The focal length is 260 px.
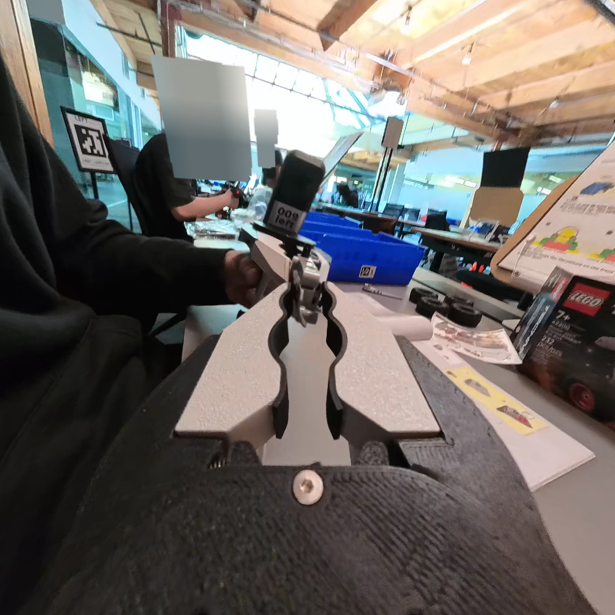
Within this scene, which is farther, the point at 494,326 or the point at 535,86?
the point at 535,86

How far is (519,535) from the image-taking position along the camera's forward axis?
47 millimetres

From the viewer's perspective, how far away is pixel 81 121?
1456 mm

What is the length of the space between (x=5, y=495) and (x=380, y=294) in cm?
54.5

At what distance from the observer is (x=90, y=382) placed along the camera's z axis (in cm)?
21.2

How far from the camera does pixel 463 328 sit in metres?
0.474

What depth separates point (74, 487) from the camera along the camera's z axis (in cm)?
16.2

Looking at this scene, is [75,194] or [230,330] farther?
[75,194]

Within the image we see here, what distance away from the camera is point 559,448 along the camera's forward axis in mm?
235

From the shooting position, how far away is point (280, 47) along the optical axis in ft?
14.330

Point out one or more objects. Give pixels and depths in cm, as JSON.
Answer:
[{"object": "sticker sheet", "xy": [476, 341], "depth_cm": 42.2}, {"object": "Lego box", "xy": [579, 332], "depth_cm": 29.6}]

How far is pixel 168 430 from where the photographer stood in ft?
0.207

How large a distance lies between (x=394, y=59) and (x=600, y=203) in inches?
236.18

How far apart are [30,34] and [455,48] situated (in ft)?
19.338

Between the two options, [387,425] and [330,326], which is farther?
[330,326]

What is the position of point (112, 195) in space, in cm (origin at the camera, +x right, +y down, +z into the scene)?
(-307.0, -175.8, 406.4)

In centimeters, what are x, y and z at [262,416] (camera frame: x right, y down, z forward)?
(-1.2, 2.9, 6.8)

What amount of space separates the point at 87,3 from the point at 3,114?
6606 millimetres
